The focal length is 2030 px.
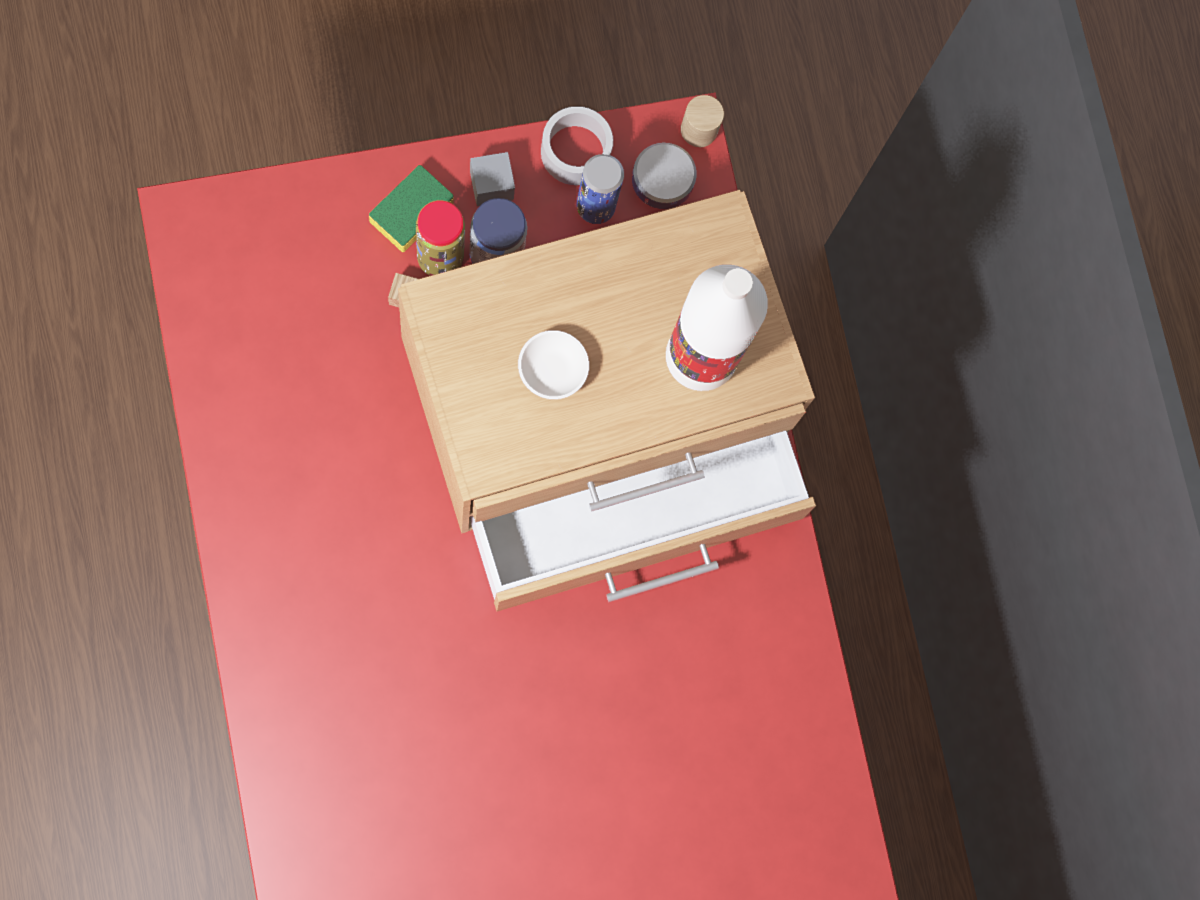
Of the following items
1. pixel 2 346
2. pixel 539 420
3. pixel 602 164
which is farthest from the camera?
pixel 2 346

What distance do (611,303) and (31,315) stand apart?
1489 mm

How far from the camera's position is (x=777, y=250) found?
3.691 metres

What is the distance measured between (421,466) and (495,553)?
15.1cm

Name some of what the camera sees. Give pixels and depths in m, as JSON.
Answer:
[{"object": "can", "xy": [599, 188], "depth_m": 2.599}]

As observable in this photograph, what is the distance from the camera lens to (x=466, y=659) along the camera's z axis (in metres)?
2.595

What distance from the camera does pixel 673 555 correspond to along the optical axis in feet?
8.541

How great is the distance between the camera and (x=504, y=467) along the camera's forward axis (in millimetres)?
2419

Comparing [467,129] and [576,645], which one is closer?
[576,645]

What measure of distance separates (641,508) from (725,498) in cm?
11.1

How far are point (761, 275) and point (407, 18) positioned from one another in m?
1.473

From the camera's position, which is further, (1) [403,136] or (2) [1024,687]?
(1) [403,136]

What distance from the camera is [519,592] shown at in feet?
8.234

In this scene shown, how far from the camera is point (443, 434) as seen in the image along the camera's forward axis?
242.1 centimetres

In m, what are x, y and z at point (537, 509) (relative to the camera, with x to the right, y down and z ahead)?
(-0.081, 0.077, 2.630)

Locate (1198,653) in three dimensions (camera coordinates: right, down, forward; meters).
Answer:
(0.684, 0.233, 2.316)

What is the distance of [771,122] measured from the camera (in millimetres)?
3742

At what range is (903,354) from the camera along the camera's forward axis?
3.308 meters
